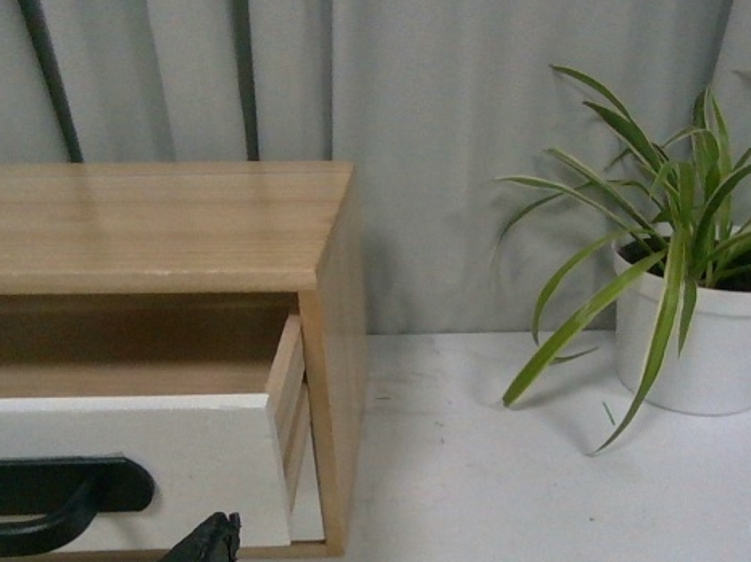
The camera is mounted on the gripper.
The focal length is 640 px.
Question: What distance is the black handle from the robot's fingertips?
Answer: 8.3 inches.

